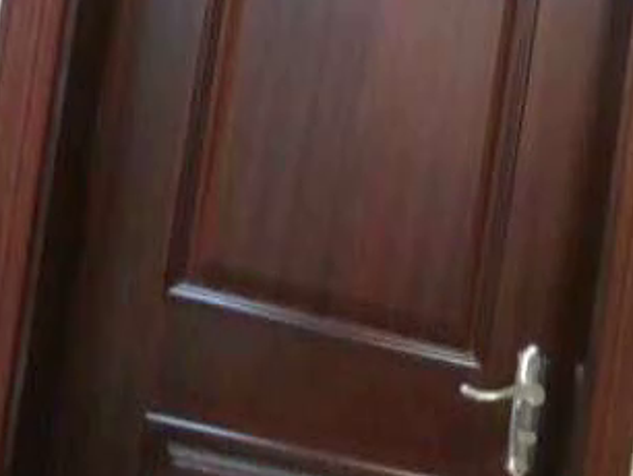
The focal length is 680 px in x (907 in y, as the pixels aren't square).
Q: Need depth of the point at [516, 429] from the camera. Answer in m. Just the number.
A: 0.90
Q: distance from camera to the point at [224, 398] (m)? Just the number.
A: 0.95
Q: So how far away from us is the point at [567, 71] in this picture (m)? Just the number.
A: 0.93
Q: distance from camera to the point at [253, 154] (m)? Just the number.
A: 0.95
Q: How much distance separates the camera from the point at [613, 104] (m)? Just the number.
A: 0.89
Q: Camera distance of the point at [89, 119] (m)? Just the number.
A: 0.94
